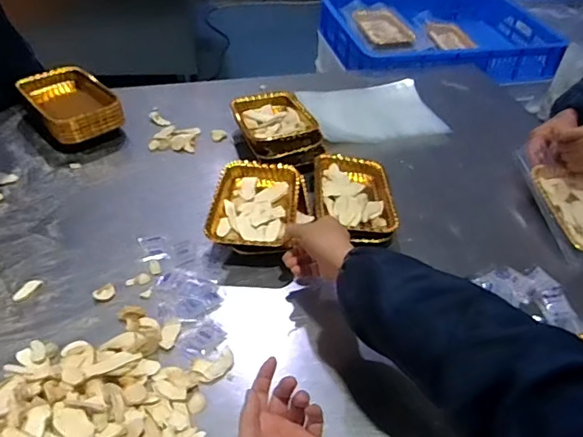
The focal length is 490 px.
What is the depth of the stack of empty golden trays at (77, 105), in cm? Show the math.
Opposite edges: (43, 124), (117, 95)
Actual size: about 14.3 cm
Size in pixels = sqrt((117 - 43)^2 + (124 - 95)^2) = 79 px
Distance = focal length * actual size / size in pixels = 490 * 14.3 / 79 = 88.7 cm
